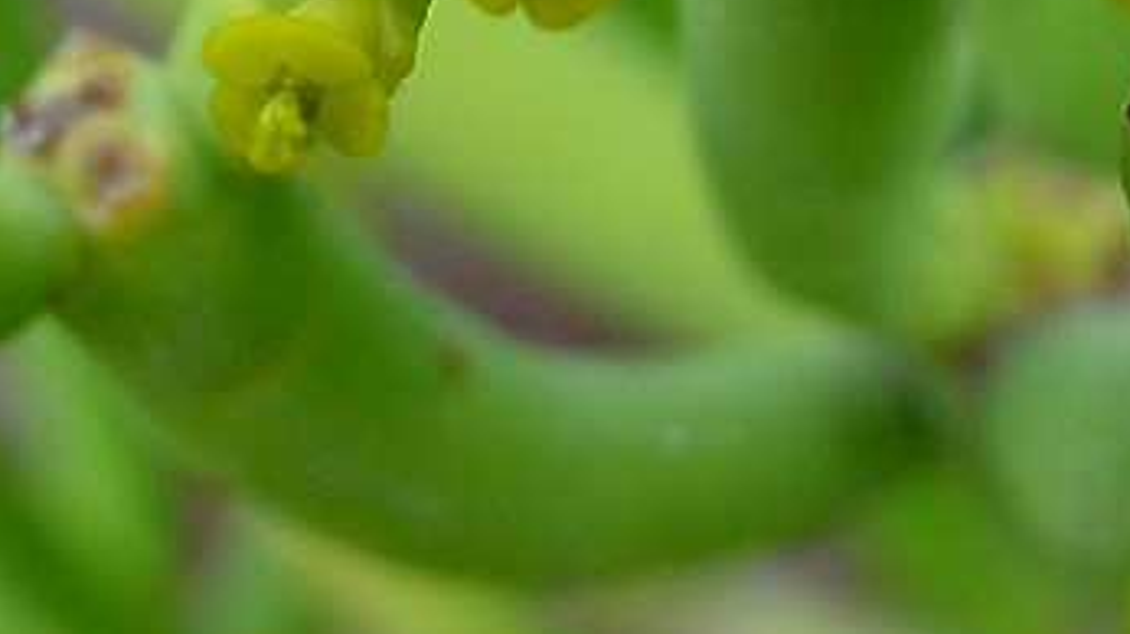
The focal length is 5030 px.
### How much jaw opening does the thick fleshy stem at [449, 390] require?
around 0.7 centimetres

